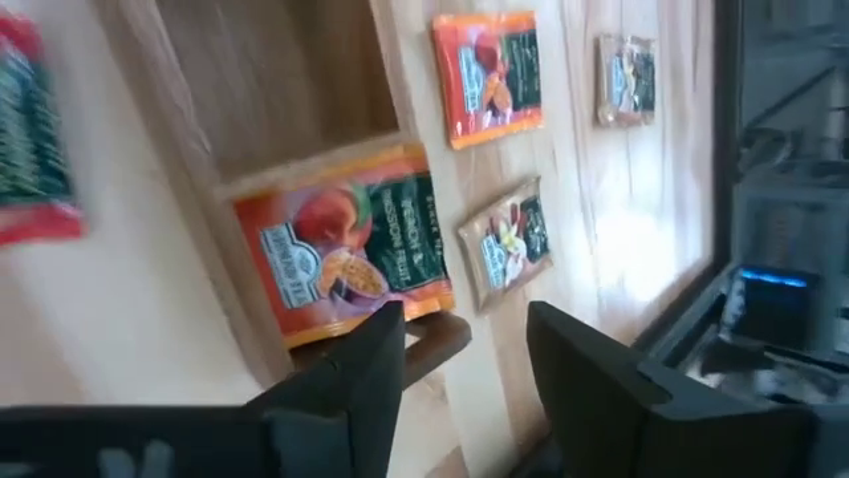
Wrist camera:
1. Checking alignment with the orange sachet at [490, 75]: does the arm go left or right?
Right.
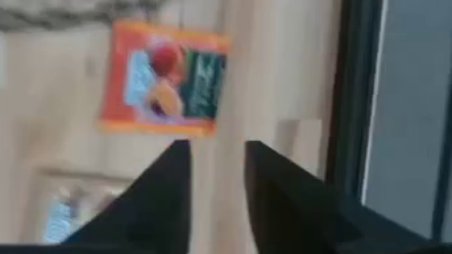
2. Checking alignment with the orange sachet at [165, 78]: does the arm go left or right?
Left.
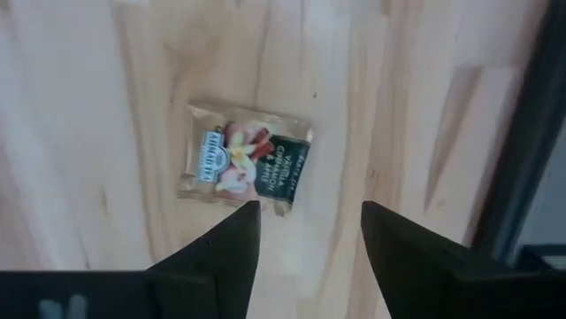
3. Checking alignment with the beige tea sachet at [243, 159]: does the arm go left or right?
Left.
